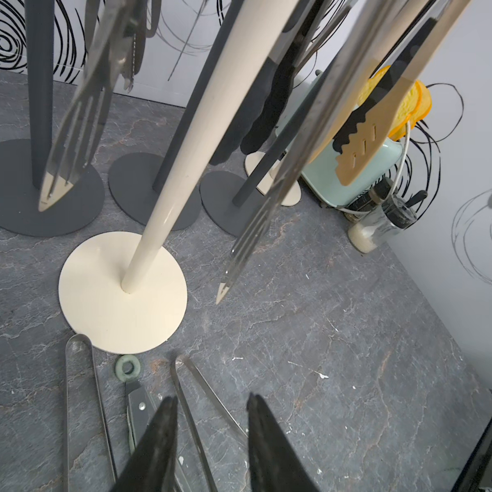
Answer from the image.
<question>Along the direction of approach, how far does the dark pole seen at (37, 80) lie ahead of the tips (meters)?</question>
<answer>0.205 meters.</answer>
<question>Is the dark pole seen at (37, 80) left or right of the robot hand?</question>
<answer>Left.</answer>
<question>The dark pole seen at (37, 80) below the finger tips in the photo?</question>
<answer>No.</answer>
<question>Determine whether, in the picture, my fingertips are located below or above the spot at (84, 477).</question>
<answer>Above.</answer>
